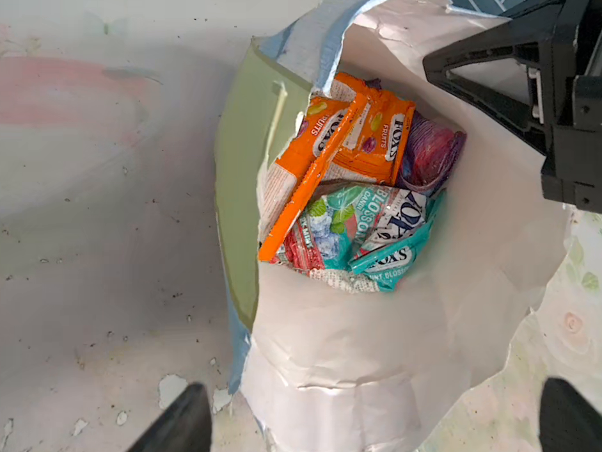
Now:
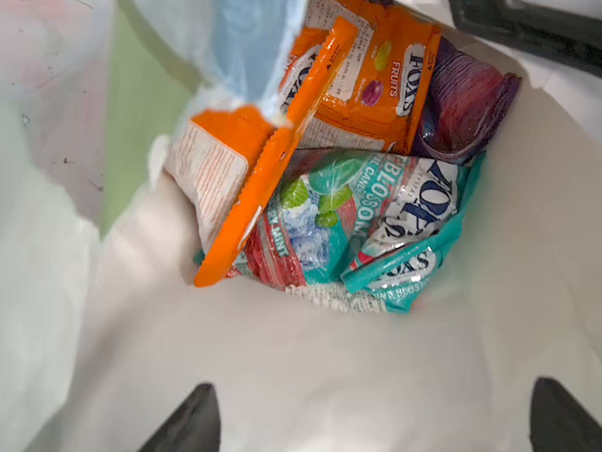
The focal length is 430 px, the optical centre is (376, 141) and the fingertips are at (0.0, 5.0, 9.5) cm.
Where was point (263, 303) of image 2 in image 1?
[295, 283]
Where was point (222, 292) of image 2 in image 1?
[268, 276]
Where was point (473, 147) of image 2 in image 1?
[437, 182]
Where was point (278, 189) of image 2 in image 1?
[309, 202]
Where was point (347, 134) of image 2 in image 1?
[351, 173]
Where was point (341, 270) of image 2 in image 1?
[347, 259]
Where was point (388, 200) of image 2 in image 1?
[379, 215]
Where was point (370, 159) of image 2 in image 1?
[367, 186]
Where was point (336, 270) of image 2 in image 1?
[343, 260]
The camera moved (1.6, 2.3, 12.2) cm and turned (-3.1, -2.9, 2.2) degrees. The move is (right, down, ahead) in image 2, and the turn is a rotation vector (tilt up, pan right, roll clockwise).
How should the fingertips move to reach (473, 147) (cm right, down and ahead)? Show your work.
Match in image 1: (437, 182)
Lens distortion: small, but non-square pixels can throw off triangulation
Depth by eye ≈ 23.1 cm
Right of the camera = (x − centre x) × depth ÷ focal length = (473 − 376) × 23.1 ÷ 430 = 5.2 cm
Down from the camera = (y − centre y) × depth ÷ focal length = (147 − 141) × 23.1 ÷ 430 = 0.3 cm
From the fingertips = (right, down, depth) − fingertips = (5.2, 0.3, 23.1) − (0.0, 5.0, 9.5) = (5.2, -4.7, 13.6) cm
Between the fingers? no
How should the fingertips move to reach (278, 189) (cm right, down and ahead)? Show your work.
Match in image 1: (309, 202)
Lens distortion: small
Corrected for the turn = (309, 202) rotated by (3.1, 2.9, -2.2) degrees = (333, 180)
Disparity in x = 333 − 278 = 55 px
Pixels from centre = 333 − 376 = -43 px
Depth = (focal length × move right − pixels from centre × move ahead) ÷ disparity = (430 × 1.6 − (-43) × 12.2) ÷ 55 = (688 − (-524.6)) ÷ 55 = 1212.6 ÷ 55 = 22.0 cm
Right of the camera ≈ -5.0 cm
Down from the camera ≈ 2.3 cm
From the fingertips = (right, down, depth) − fingertips = (-5.0, 2.3, 22.0) − (0.0, 5.0, 9.5) = (-5.0, -2.7, 12.5) cm
Between the fingers? no
